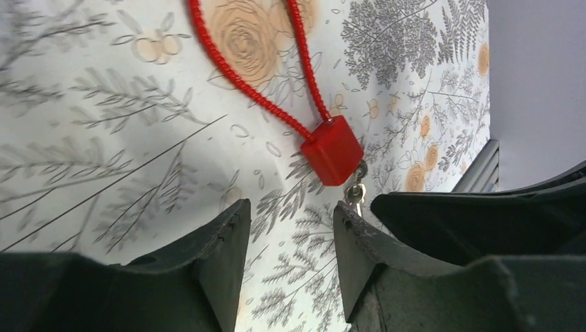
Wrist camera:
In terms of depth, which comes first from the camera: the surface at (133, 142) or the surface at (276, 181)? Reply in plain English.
Should be the surface at (133, 142).
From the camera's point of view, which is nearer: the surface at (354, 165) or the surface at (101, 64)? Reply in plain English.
The surface at (101, 64).
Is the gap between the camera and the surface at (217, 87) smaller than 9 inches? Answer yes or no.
Yes.
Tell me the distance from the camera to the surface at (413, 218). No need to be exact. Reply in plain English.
The depth is 7 inches.
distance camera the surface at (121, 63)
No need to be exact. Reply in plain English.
Maybe 4 inches.
